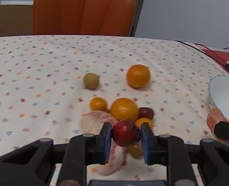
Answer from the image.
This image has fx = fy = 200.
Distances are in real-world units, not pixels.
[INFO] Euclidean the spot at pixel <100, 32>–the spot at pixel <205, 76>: 662 mm
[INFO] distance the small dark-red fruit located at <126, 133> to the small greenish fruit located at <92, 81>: 193 mm
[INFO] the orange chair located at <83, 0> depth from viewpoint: 899 mm
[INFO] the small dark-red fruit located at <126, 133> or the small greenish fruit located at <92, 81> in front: the small dark-red fruit
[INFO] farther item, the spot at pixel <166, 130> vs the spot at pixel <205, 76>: the spot at pixel <205, 76>
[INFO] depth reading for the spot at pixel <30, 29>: 1585 mm
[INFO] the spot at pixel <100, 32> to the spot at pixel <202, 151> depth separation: 882 mm
